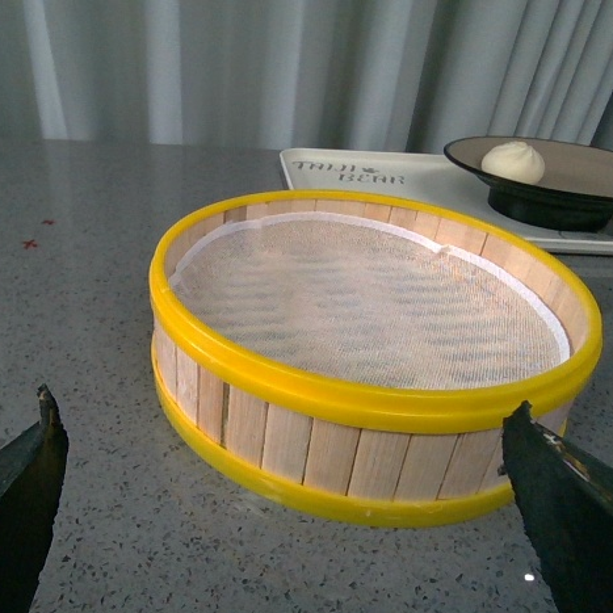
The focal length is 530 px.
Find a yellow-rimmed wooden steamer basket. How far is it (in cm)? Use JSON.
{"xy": [369, 453], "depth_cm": 18.9}
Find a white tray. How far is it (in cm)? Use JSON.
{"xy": [410, 176], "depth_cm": 65.3}
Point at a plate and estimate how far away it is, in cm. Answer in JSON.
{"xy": [591, 183], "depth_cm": 52.6}
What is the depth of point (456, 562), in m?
0.196
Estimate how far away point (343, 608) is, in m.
0.180
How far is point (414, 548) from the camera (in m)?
0.201
